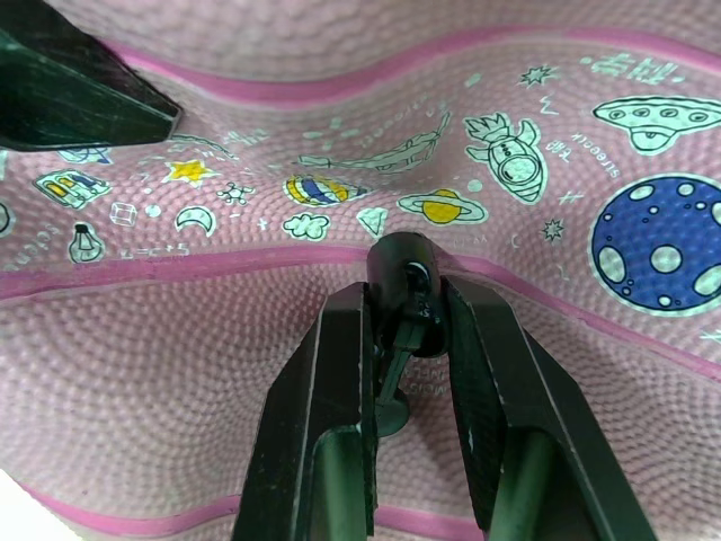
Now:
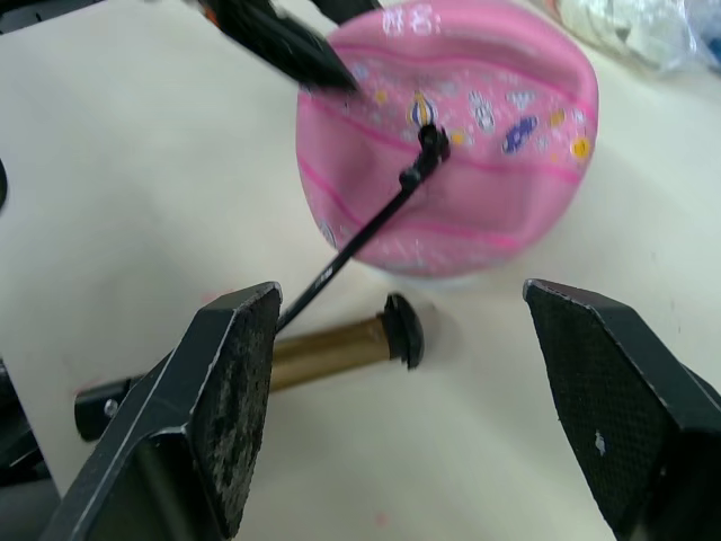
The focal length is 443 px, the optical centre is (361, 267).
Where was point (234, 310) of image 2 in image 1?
on the gripper
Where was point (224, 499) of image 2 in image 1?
on the gripper
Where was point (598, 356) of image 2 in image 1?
on the gripper
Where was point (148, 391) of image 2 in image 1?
on the gripper
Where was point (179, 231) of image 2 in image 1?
out of view
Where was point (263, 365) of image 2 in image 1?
on the gripper
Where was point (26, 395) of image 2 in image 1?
out of view
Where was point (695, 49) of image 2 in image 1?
out of view
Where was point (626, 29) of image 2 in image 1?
out of view
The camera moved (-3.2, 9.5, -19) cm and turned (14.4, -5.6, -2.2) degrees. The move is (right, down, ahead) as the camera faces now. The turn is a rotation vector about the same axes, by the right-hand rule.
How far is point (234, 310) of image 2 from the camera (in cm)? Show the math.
Same point in image 1: it moves with the camera, so can't triangulate
Depth by eye ≈ 7.3 cm
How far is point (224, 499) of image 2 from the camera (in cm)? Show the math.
Same point in image 1: it moves with the camera, so can't triangulate
Depth by eye ≈ 6.4 cm
